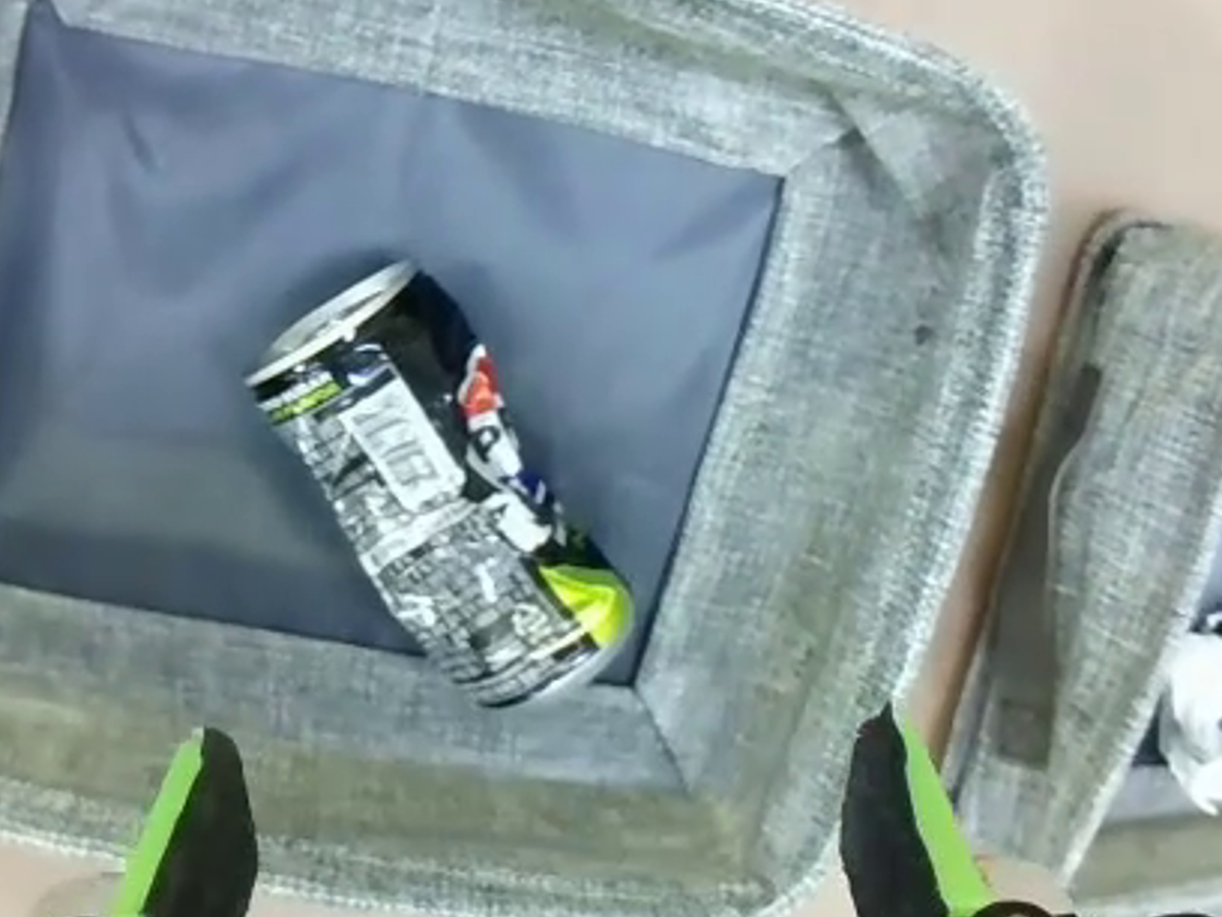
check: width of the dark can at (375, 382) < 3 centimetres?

No

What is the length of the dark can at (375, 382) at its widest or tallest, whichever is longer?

~11.3 centimetres

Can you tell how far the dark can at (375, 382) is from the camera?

~24.2 centimetres

